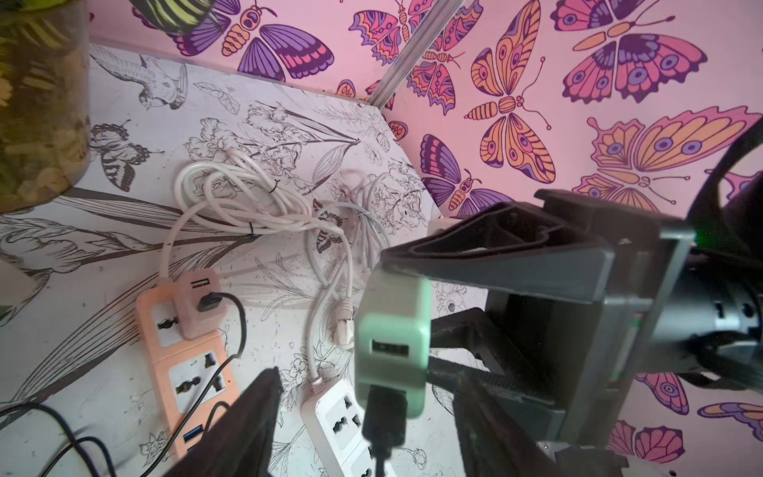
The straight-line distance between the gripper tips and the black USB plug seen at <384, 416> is 11 millimeters.
